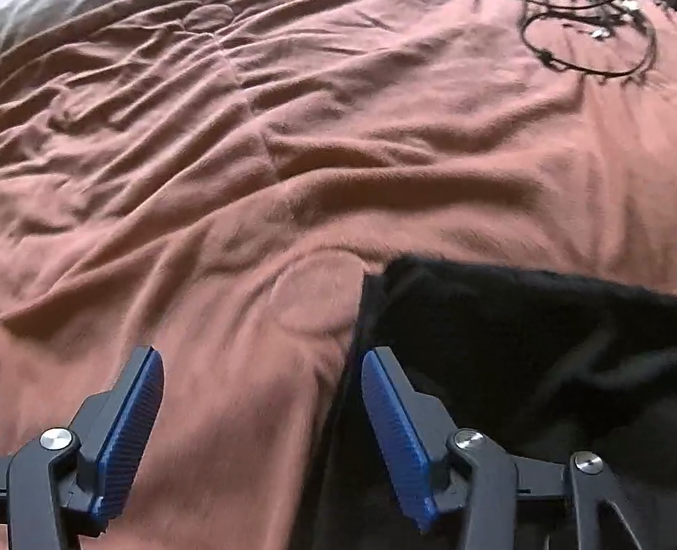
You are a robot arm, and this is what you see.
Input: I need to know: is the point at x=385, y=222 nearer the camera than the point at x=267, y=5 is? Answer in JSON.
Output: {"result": true}
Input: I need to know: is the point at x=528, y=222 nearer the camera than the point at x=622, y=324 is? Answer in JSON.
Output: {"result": false}
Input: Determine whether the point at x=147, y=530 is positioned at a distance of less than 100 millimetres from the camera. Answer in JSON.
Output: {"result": false}
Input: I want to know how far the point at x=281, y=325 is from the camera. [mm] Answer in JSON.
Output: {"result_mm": 214}
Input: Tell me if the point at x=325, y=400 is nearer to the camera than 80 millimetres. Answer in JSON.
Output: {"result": false}
